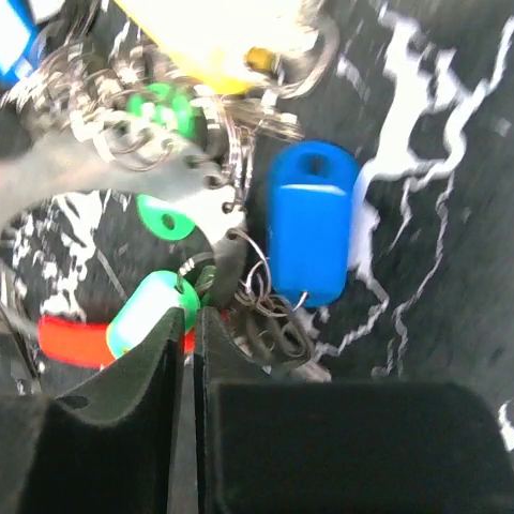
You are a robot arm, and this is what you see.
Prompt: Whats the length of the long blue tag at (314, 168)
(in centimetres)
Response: ~4.5 cm

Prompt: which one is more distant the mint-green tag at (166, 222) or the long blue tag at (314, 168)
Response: The mint-green tag

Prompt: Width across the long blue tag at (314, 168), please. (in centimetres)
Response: ~2.2 cm

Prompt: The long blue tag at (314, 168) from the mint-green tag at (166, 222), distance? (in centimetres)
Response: ~5.1 cm

